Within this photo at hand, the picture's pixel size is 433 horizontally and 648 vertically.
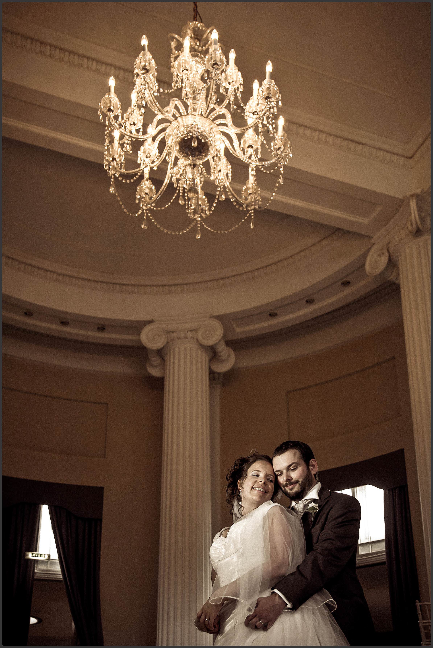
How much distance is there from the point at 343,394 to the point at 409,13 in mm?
4961

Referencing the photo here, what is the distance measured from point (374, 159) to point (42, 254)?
4557mm

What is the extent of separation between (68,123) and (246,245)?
129 inches

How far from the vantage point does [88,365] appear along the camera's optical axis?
9.74m

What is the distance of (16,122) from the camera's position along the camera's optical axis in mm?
5875

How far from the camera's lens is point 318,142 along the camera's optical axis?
21.2 ft

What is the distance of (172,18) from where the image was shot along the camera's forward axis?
5.47 m

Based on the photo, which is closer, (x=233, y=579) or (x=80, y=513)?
(x=233, y=579)

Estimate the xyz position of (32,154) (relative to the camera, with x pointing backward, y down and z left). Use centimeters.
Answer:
(-693, -186, 201)

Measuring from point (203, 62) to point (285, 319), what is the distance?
14.4 feet

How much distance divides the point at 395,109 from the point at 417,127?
336mm

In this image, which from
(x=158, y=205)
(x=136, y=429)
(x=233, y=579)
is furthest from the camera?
(x=136, y=429)

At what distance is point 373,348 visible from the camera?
8.62m

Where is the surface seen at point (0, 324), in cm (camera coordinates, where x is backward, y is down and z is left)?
(-605, 1, 207)

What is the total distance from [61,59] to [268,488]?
4.26 metres

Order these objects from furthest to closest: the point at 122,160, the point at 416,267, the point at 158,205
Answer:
the point at 158,205, the point at 416,267, the point at 122,160

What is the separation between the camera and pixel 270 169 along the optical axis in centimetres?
648

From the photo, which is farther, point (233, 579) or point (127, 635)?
point (127, 635)

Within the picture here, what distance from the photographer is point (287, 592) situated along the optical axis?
3096 mm

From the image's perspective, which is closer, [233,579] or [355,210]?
[233,579]

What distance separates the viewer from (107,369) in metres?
9.80

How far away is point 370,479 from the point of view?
25.9 feet

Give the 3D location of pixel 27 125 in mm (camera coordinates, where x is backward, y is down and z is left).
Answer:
(-5930, -1859, 1772)
